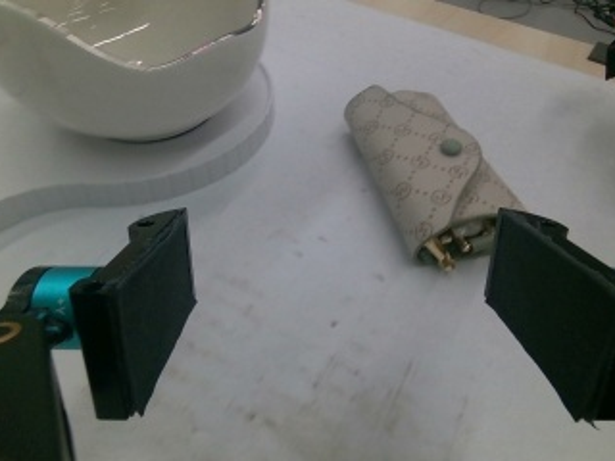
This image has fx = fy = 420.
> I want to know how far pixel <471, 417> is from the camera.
The camera is 15.1 cm from pixel <471, 417>.
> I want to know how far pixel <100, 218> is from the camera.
The camera is 19.7 cm from pixel <100, 218>.
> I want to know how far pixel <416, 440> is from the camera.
The camera is 14.4 cm from pixel <416, 440>.
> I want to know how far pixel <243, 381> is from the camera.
The camera is 15.3 cm from pixel <243, 381>.
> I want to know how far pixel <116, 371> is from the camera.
The camera is 7.1 cm from pixel <116, 371>.
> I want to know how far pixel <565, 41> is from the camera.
The camera is 40.0 cm from pixel <565, 41>.
